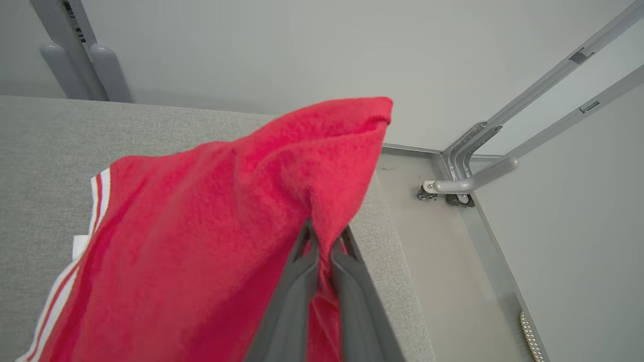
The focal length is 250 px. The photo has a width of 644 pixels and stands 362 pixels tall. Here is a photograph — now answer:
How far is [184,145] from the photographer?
261 millimetres

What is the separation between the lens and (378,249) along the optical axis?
260mm

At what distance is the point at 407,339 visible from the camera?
223 millimetres

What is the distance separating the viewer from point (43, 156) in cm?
21.0

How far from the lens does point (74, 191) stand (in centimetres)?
20.0

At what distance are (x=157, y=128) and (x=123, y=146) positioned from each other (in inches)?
1.48

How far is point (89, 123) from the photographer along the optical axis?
24.1 centimetres

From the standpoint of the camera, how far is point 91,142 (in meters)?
0.23

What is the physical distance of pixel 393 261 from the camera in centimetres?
26.0

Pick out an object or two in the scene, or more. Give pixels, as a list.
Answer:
- garment [200,226]

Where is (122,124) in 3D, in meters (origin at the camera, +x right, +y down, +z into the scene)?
(-0.205, -0.078, 0.250)

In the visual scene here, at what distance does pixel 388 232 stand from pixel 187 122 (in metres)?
0.26

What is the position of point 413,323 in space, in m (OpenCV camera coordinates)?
(0.087, 0.117, 0.233)
